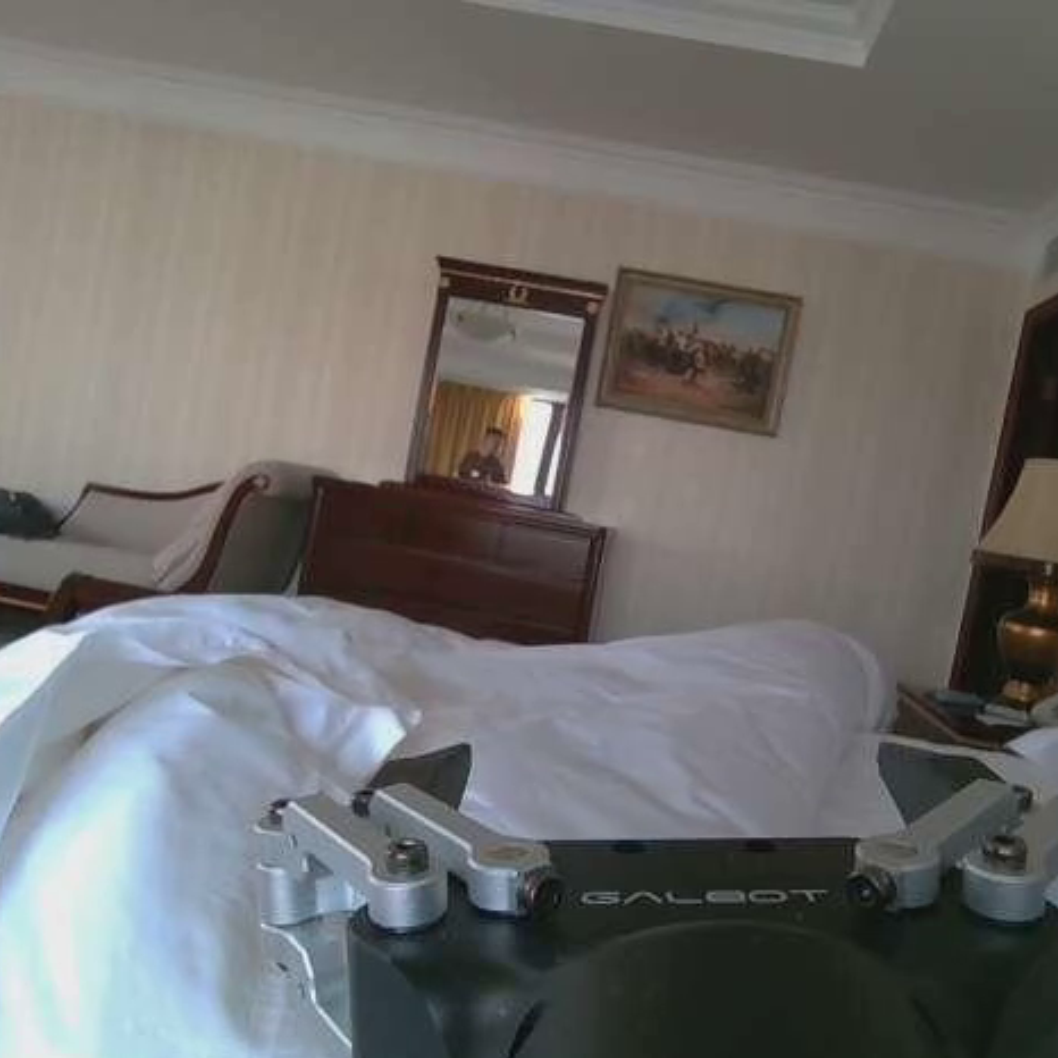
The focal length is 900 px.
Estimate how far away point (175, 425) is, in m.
3.923
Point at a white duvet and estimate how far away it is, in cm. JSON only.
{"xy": [148, 725], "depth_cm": 45.7}
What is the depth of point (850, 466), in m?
3.833
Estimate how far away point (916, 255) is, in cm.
379.1
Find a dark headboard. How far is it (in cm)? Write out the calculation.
Location: (471, 566)
Edges: (309, 536), (595, 587)
Size in pixels = sqrt((595 - 309)^2 + (587 - 536)^2) = 291 px
Real size: about 112.7 cm
Depth = focal length * real size / size in pixels = 900 * 112.7 / 291 = 348.6 cm
